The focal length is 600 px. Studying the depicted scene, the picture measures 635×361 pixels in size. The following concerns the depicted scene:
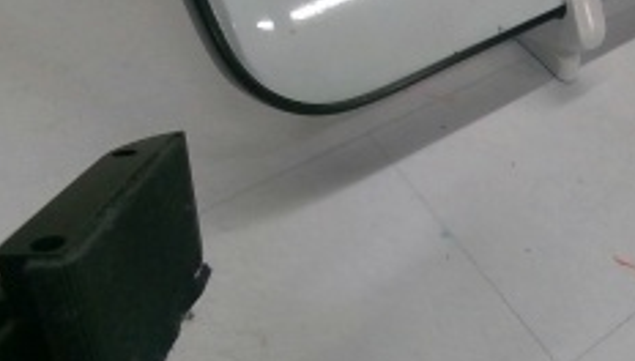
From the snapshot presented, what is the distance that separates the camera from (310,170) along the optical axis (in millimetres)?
181

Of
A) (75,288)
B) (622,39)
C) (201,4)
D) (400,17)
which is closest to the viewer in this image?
(75,288)

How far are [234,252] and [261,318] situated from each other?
0.068ft

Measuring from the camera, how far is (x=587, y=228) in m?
0.171

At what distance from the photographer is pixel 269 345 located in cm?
15.0

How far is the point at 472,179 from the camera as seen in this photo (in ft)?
0.591

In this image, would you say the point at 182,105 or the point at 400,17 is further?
the point at 182,105

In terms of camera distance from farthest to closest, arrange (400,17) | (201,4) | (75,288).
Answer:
1. (400,17)
2. (201,4)
3. (75,288)

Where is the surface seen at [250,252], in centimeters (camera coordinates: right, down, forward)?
(-1.8, 2.0, 16.5)

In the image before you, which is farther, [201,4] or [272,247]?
[272,247]

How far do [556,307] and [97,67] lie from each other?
16.1 centimetres

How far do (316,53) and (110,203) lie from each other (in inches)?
3.40

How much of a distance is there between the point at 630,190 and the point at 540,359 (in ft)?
0.225

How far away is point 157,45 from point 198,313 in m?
0.099

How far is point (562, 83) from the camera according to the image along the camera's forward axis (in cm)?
20.5

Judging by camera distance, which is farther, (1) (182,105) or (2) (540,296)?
(1) (182,105)

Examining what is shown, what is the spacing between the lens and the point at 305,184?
0.584ft

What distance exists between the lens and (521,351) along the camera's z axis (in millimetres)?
149

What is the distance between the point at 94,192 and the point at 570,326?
126mm

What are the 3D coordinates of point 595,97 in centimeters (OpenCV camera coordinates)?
(9.8, -3.0, 20.1)

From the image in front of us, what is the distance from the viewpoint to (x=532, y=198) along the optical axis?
0.176 meters

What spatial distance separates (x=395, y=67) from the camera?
0.543ft

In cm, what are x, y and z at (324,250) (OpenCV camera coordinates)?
(0.2, 2.0, 16.6)
